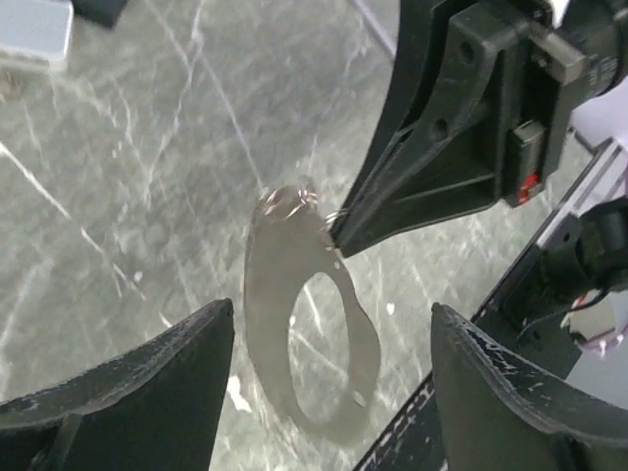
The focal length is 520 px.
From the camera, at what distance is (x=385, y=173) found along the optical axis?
0.223 m

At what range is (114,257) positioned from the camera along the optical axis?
0.465 meters

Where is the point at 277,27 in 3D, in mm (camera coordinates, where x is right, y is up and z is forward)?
(-43, 248, 631)

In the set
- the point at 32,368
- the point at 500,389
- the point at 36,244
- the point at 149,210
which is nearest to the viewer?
the point at 500,389

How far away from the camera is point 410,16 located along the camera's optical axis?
196mm

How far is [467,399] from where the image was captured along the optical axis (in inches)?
3.71

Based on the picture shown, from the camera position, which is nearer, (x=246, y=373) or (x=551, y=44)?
(x=551, y=44)

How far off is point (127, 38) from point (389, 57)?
31.4 cm

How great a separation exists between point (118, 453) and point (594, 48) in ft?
0.690

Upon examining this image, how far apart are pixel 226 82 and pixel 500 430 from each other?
550 mm

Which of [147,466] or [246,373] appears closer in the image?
[147,466]

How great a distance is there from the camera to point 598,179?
718mm

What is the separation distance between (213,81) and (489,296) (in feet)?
1.269

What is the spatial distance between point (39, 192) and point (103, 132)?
0.082m

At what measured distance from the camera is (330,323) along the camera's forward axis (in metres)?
0.506

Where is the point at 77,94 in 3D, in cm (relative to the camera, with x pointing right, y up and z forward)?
(-22.3, 13.3, 51.4)

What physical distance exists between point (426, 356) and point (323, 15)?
438mm

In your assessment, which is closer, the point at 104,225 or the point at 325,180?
the point at 104,225

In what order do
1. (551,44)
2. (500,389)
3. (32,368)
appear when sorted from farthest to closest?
(32,368) > (551,44) > (500,389)

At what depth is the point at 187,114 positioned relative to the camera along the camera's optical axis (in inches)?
21.41

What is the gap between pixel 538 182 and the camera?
23.0cm

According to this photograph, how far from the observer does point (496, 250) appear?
1.998 feet

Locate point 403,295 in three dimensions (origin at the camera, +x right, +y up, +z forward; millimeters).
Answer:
(95, -63, 544)
